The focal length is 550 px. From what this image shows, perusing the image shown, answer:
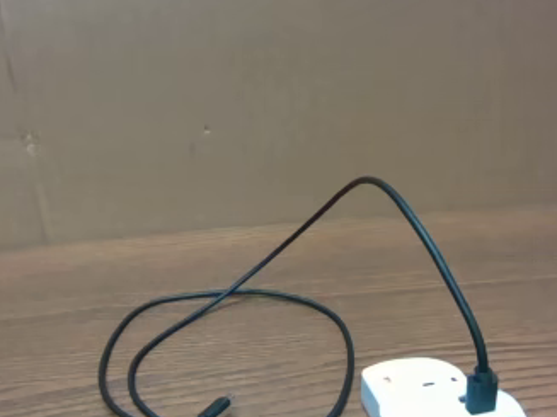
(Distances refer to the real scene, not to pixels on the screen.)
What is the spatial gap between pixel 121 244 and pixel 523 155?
0.47m

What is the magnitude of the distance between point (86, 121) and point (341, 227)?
11.78 inches

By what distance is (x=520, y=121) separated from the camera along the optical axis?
0.64 meters

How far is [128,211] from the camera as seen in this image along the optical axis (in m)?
0.62

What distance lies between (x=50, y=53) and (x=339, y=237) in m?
0.35

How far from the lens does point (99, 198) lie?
0.61 m

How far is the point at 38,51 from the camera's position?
0.55m

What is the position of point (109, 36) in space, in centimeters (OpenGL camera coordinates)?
(-17.0, 17.3, -55.3)

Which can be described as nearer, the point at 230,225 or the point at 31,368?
the point at 31,368

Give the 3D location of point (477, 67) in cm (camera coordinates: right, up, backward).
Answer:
(20.9, 14.8, -61.4)

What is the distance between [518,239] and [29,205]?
0.52 meters

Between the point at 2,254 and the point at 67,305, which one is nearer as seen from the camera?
the point at 67,305

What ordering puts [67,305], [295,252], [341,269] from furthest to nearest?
1. [295,252]
2. [341,269]
3. [67,305]

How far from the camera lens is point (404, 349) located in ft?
1.35

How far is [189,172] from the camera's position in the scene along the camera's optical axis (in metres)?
0.61

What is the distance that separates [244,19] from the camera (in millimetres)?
565

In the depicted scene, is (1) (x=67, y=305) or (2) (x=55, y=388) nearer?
(2) (x=55, y=388)

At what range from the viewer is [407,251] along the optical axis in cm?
56.2

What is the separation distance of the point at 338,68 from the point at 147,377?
1.221 feet

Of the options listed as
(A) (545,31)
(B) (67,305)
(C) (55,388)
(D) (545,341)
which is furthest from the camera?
(A) (545,31)

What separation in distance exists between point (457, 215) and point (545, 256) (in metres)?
0.12

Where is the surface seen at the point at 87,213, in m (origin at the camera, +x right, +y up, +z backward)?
(-0.217, -0.006, -0.611)

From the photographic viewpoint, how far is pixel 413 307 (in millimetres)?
467
